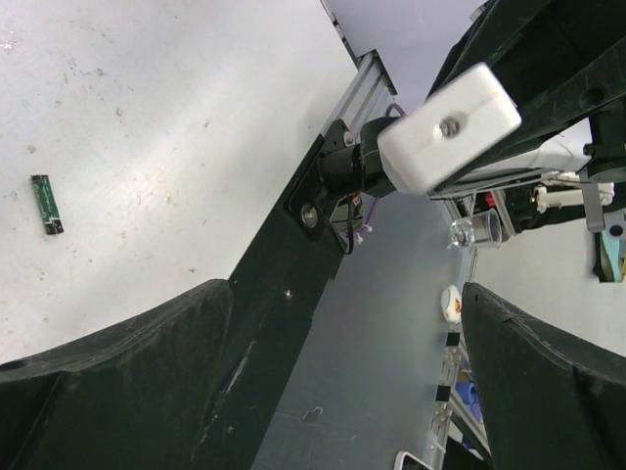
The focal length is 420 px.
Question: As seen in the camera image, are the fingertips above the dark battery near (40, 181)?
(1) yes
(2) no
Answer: (2) no

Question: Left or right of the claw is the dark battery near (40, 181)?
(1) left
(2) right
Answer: (1) left

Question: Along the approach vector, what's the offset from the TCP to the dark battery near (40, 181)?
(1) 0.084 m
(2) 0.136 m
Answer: (2) 0.136 m

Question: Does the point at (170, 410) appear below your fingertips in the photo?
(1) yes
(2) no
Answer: (1) yes

